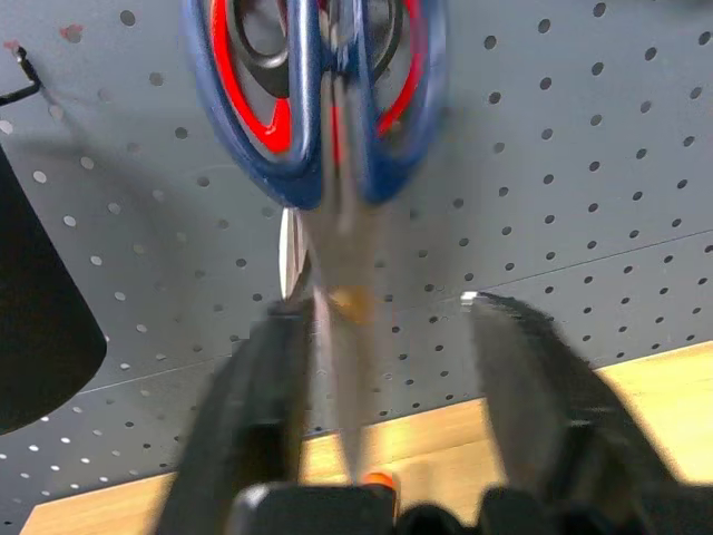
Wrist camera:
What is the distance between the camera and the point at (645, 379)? ~28.8 cm
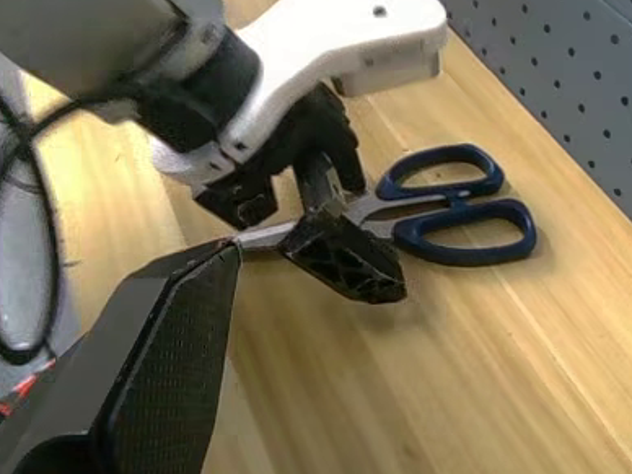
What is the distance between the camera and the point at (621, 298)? ~30.9 cm
